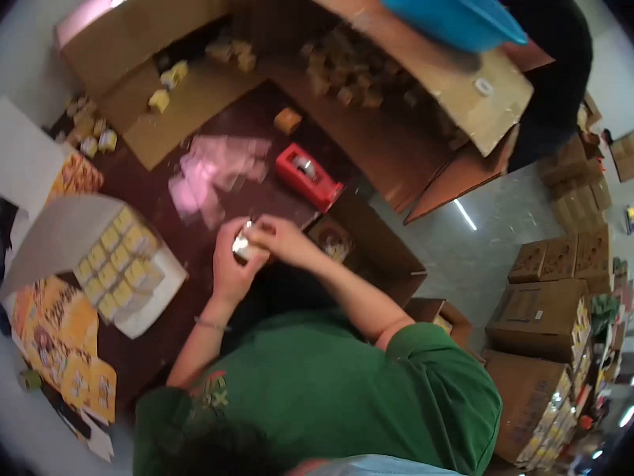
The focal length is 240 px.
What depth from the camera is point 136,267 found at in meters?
0.365

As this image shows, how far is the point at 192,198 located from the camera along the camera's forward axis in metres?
0.488

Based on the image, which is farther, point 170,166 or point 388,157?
point 388,157

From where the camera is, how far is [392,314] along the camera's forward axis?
424mm

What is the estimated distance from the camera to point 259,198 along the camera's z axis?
52.6 cm

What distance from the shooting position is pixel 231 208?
0.509 metres

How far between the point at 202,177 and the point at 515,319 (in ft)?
5.339

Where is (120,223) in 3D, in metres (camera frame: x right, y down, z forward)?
(-0.388, -0.026, 0.367)

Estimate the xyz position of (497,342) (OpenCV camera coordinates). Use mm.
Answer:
(1050, 612, 1031)

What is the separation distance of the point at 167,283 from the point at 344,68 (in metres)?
0.720

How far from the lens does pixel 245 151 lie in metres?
0.529

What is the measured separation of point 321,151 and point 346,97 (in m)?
0.171

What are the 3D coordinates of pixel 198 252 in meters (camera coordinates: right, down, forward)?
(-0.253, 0.032, 0.477)

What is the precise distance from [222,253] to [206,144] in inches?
12.47

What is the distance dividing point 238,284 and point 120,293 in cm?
26.0

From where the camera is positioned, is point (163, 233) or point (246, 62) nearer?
point (163, 233)

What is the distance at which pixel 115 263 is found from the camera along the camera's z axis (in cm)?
35.2

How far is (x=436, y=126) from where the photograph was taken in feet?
2.040

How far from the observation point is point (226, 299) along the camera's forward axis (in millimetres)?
357

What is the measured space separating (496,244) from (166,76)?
216.0 centimetres
